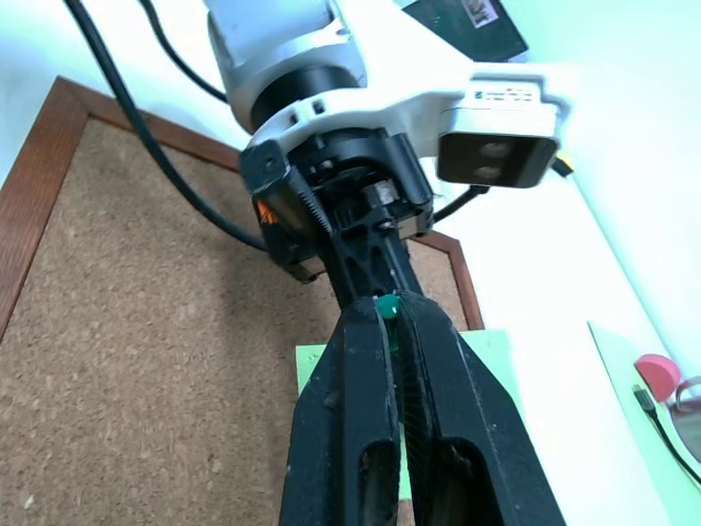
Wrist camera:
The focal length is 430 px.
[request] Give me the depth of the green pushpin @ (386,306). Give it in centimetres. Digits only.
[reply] 9.0
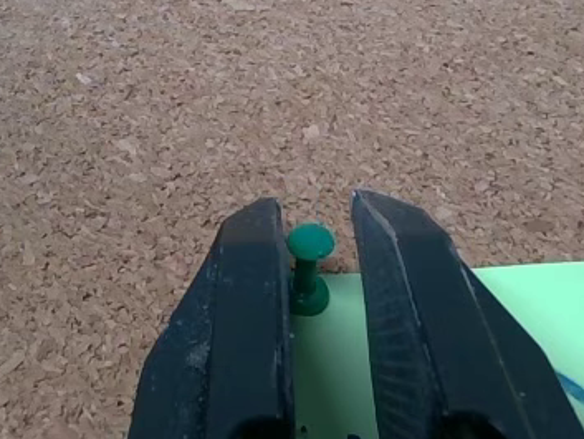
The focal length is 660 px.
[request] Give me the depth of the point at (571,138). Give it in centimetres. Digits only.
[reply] 12.1
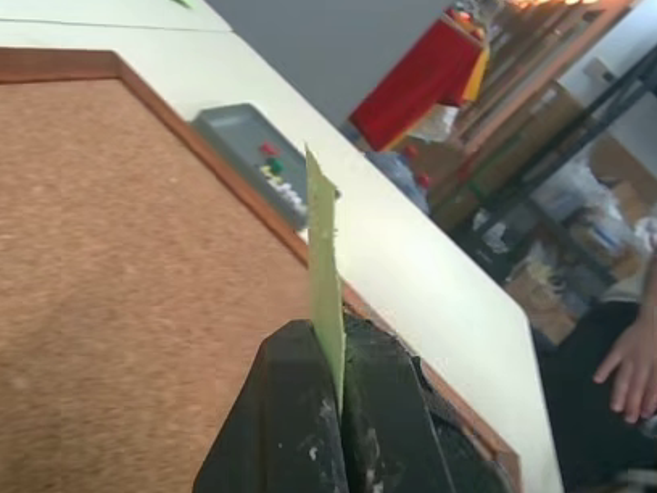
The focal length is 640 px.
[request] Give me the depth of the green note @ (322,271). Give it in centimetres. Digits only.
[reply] 8.7
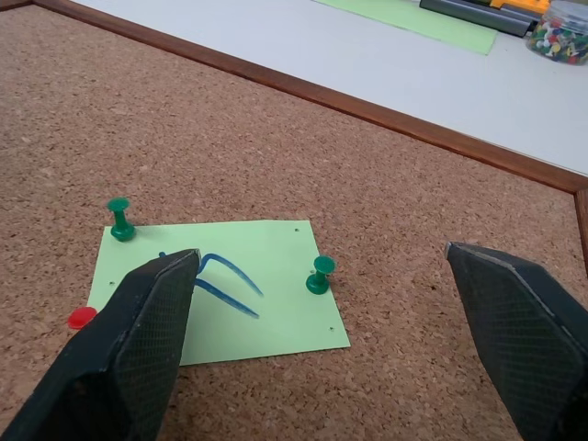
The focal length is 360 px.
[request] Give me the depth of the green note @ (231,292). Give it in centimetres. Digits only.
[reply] 11.5
